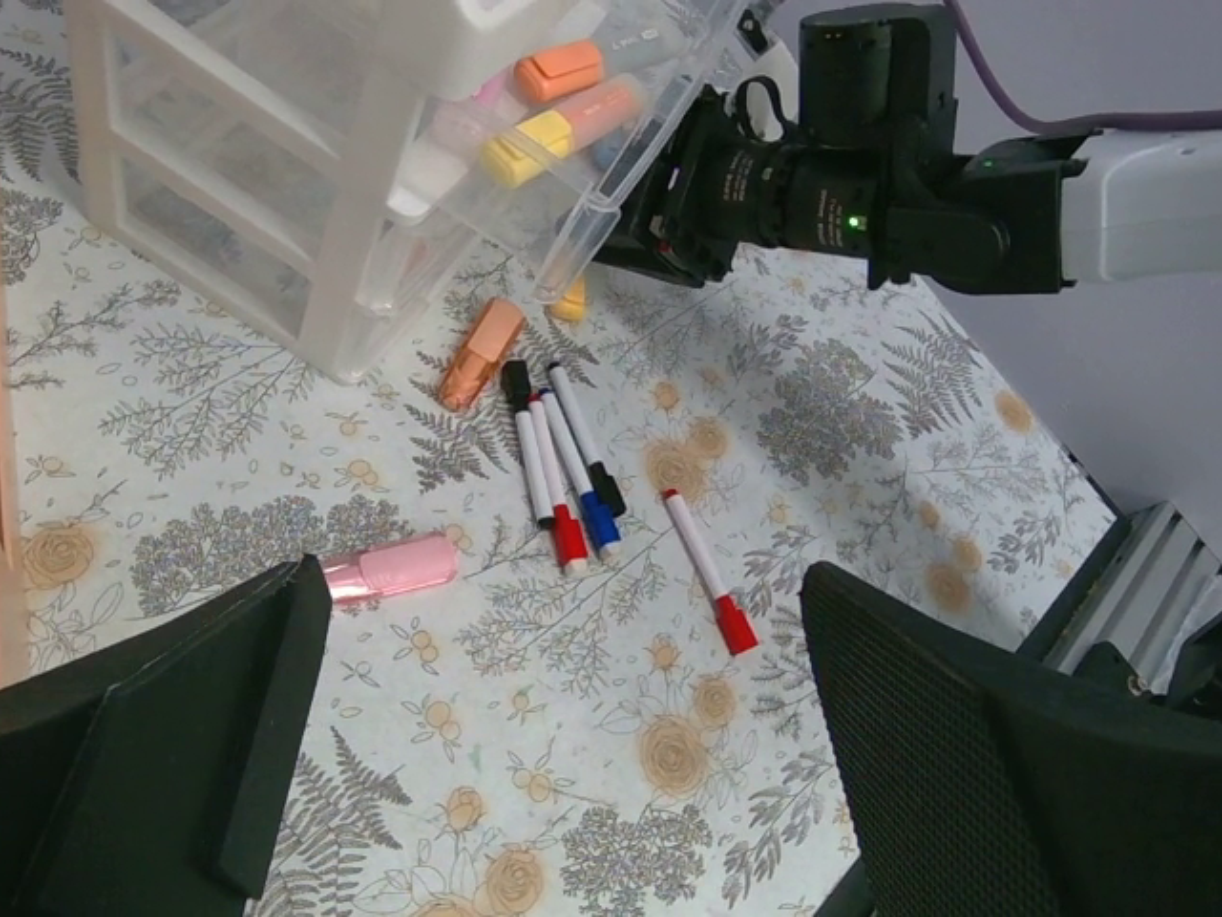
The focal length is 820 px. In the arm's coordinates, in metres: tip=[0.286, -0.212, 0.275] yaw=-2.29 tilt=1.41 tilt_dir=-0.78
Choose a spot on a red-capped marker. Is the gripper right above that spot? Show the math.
Red-capped marker: at (569, 533)
Spot straight below the gripper: (326, 787)
Error right in the image ~ 0.108 m
Error up in the image ~ 0.137 m
Image right, in the arm's axes = (cos(yaw), sin(yaw)) = (cos(-2.29), sin(-2.29)) = (-0.659, -0.752)
Image up, in the arm's axes = (-sin(yaw), cos(yaw)) = (0.752, -0.659)
Move = error right * image right + error up * image up = 0.108 * (-0.659, -0.752) + 0.137 * (0.752, -0.659) = (0.032, -0.171) m
New position = tip + move = (0.286, -0.212) + (0.032, -0.171) = (0.318, -0.383) m
Distance to move = sqrt(0.032**2 + (-0.171)**2) = 0.174 m
Lined up (within 0.02 m)? 0.174 >= 0.02, so no
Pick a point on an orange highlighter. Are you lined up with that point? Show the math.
Orange highlighter: at (592, 113)
Spot straight below the gripper: (326, 787)
Error right in the image ~ 0.056 m
Error up in the image ~ 0.283 m
Image right, in the arm's axes = (cos(yaw), sin(yaw)) = (cos(-2.29), sin(-2.29)) = (-0.659, -0.752)
Image up, in the arm's axes = (-sin(yaw), cos(yaw)) = (0.752, -0.659)
Move = error right * image right + error up * image up = 0.056 * (-0.659, -0.752) + 0.283 * (0.752, -0.659) = (0.176, -0.229) m
New position = tip + move = (0.286, -0.212) + (0.176, -0.229) = (0.462, -0.441) m
Distance to move = sqrt(0.176**2 + (-0.229)**2) = 0.289 m
Lined up (within 0.02 m)? 0.289 >= 0.02, so no
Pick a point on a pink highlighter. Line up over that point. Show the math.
Pink highlighter: at (413, 564)
Spot straight below the gripper: (326, 787)
Error right in the image ~ 0.025 m
Error up in the image ~ 0.104 m
Image right, in the arm's axes = (cos(yaw), sin(yaw)) = (cos(-2.29), sin(-2.29)) = (-0.659, -0.752)
Image up, in the arm's axes = (-sin(yaw), cos(yaw)) = (0.752, -0.659)
Move = error right * image right + error up * image up = 0.025 * (-0.659, -0.752) + 0.104 * (0.752, -0.659) = (0.062, -0.087) m
New position = tip + move = (0.286, -0.212) + (0.062, -0.087) = (0.348, -0.299) m
Distance to move = sqrt(0.062**2 + (-0.087)**2) = 0.107 m
Lined up already (within 0.02 m)? 0.107 >= 0.02, so no
